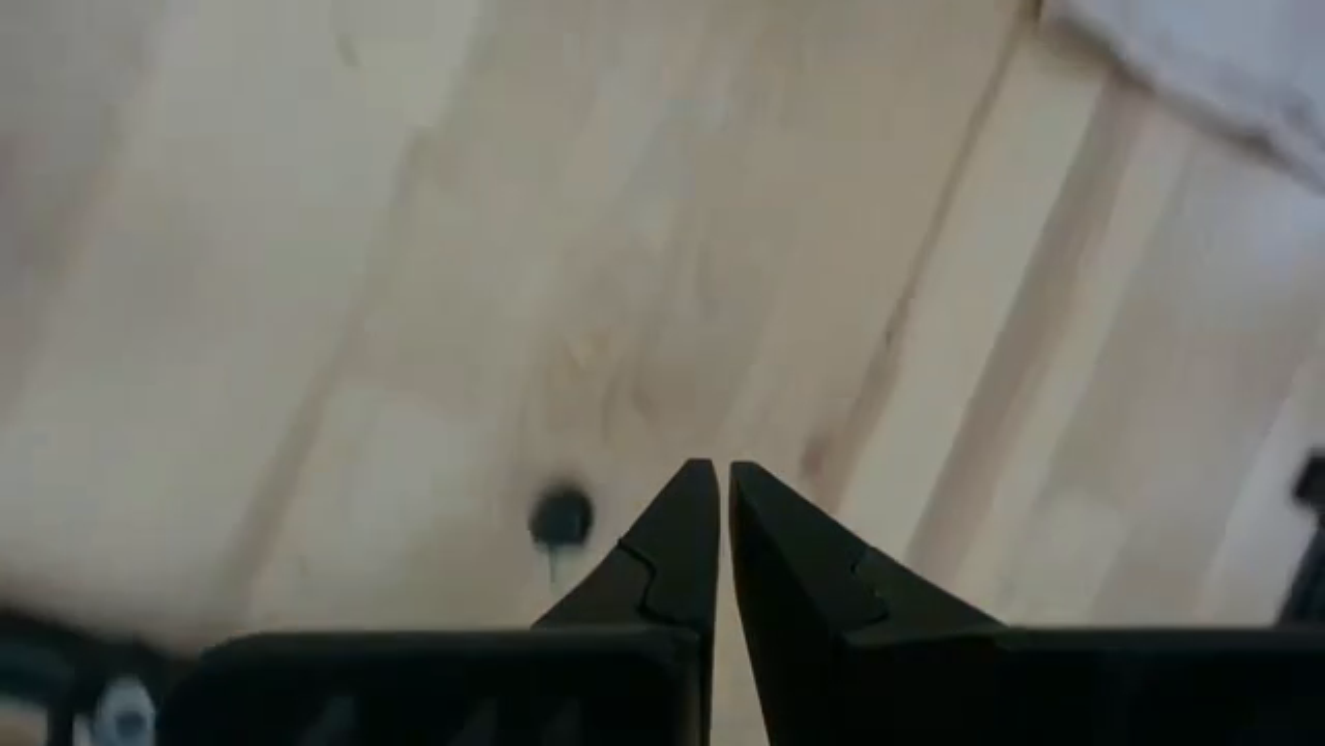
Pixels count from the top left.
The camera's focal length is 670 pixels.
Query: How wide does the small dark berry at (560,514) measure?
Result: 2.6 cm
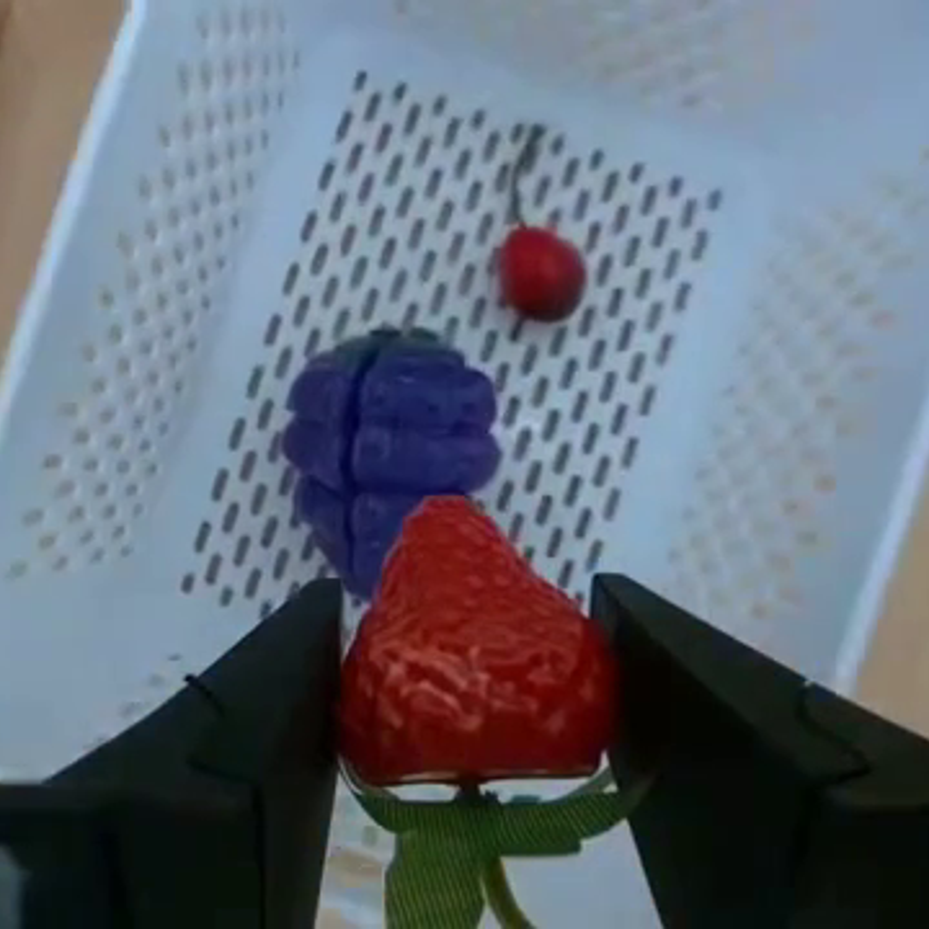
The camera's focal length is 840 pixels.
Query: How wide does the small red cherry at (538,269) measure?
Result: 2.1 cm
